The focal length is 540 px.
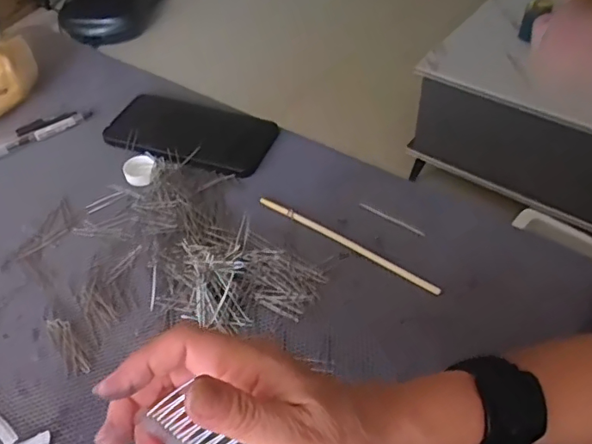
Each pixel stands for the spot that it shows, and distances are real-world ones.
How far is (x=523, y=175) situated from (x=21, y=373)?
1.17m

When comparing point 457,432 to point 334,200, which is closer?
point 457,432

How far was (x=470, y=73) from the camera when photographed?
119.1cm

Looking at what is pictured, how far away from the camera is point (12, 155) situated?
525mm

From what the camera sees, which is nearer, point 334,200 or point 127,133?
point 334,200

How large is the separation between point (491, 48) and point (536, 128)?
0.669ft

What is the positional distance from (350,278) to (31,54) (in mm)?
447

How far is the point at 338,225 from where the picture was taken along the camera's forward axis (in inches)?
17.73

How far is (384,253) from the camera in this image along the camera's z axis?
431 millimetres

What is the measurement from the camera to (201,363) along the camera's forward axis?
23.1cm

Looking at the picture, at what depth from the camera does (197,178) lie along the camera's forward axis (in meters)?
0.50

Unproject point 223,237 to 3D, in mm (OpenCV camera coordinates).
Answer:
(-60, 13, 442)

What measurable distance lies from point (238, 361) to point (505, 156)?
1.17 m

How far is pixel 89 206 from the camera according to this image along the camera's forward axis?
0.48 metres

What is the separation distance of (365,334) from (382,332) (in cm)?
1.2

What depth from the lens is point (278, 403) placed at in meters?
0.23

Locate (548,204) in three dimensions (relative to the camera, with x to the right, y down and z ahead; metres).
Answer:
(0.598, -0.042, 1.268)

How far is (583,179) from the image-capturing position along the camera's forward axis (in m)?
1.16

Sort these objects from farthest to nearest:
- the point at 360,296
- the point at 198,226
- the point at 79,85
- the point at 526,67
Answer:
1. the point at 526,67
2. the point at 79,85
3. the point at 198,226
4. the point at 360,296

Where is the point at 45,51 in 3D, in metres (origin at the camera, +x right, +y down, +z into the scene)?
(-0.293, -0.200, 0.626)

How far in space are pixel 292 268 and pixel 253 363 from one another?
0.614ft

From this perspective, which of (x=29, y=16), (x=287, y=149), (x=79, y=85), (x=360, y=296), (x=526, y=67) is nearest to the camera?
(x=360, y=296)
